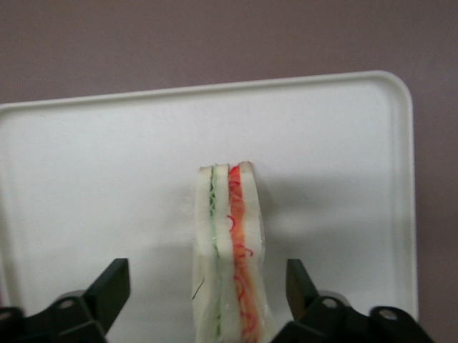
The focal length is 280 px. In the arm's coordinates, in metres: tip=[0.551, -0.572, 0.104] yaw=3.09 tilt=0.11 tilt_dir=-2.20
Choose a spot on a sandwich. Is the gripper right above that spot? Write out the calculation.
Sandwich: at (229, 250)
Spot straight below the gripper: (210, 258)
Offset right in the picture ≈ 0.012 m
Offset up in the picture ≈ 0.005 m
Picture right, in the arm's axes = (cos(yaw), sin(yaw)) = (cos(3.09), sin(3.09)) = (-0.999, 0.052)
Picture up, in the arm's axes = (-sin(yaw), cos(yaw)) = (-0.052, -0.999)
Move = offset right × picture right + offset up × picture up = 0.012 × (-0.999, 0.052) + 0.005 × (-0.052, -0.999) = (-0.012, -0.004) m
Goal = tip + move = (0.551, -0.572) + (-0.012, -0.004) = (0.539, -0.576) m
Distance to move = √((-0.012)² + (-0.004)²) = 0.013 m
Lined up (within 0.02 m)? 0.013 < 0.02, so yes
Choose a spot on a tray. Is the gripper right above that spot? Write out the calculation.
Tray: at (107, 179)
Spot straight below the gripper: (210, 258)
Offset right in the picture ≈ -0.092 m
Offset up in the picture ≈ 0.043 m
Picture right, in the arm's axes = (cos(yaw), sin(yaw)) = (cos(3.09), sin(3.09)) = (-0.999, 0.052)
Picture up, in the arm's axes = (-sin(yaw), cos(yaw)) = (-0.052, -0.999)
Move = offset right × picture right + offset up × picture up = -0.092 × (-0.999, 0.052) + 0.043 × (-0.052, -0.999) = (0.090, -0.048) m
Goal = tip + move = (0.551, -0.572) + (0.090, -0.048) = (0.641, -0.620) m
Distance to move = √(0.090² + (-0.048)²) = 0.102 m
Lined up (within 0.02 m)? 0.102 ≥ 0.02, so no
